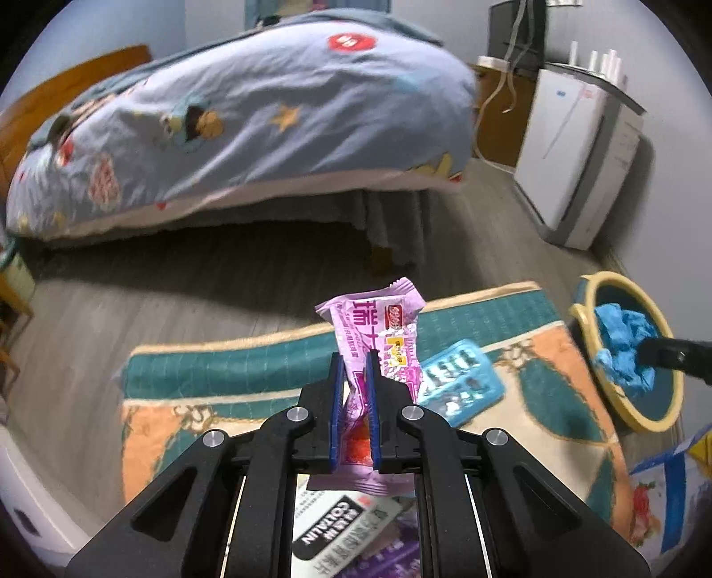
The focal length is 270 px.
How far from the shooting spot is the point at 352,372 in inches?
4.80

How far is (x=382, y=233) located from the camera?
0.485 meters

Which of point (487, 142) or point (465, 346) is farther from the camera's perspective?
point (487, 142)

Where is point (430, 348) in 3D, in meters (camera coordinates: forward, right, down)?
(0.254, 0.072, 0.052)

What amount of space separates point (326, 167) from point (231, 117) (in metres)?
0.199

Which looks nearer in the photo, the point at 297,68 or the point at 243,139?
the point at 297,68

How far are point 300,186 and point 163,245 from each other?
612mm

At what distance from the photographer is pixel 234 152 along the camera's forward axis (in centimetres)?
37.5

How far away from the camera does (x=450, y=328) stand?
266 millimetres

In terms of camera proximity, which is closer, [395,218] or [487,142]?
[395,218]

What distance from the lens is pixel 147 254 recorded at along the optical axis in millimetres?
683

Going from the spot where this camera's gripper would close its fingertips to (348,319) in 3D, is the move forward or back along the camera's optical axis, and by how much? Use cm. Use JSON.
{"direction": "forward", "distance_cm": 2.0}

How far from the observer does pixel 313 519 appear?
14.4cm

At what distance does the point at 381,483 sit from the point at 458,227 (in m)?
0.789

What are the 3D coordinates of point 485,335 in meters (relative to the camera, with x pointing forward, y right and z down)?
(0.261, 0.135, 0.043)

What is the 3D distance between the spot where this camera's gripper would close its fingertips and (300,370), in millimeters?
118

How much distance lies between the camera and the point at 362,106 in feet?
1.008

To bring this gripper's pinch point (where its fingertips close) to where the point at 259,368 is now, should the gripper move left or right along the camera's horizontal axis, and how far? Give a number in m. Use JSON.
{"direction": "left", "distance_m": 0.086}

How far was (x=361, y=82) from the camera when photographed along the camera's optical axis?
29.1cm

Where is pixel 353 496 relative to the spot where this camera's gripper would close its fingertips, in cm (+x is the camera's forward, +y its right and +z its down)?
(2.7, -0.2, 11.1)

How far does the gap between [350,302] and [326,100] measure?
324mm

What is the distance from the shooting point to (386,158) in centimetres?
33.6

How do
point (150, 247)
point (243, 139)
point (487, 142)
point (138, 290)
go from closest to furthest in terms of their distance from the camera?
point (243, 139) → point (138, 290) → point (150, 247) → point (487, 142)

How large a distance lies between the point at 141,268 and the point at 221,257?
0.965 feet

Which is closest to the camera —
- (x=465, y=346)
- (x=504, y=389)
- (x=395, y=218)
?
(x=504, y=389)

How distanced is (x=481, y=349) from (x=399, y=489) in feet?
0.628

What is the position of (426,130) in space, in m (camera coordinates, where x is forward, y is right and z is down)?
(0.304, 0.092, -0.213)
